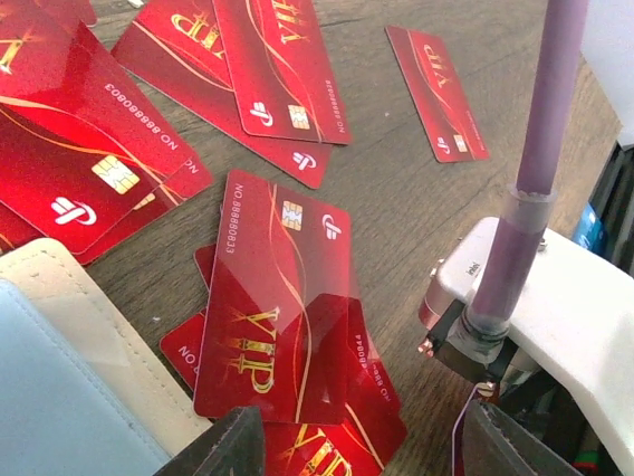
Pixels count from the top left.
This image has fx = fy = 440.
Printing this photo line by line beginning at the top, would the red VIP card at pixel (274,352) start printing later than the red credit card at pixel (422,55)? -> yes
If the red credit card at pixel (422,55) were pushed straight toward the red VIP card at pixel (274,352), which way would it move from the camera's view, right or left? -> left
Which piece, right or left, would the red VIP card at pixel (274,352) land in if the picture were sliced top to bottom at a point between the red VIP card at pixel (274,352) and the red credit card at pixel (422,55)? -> left
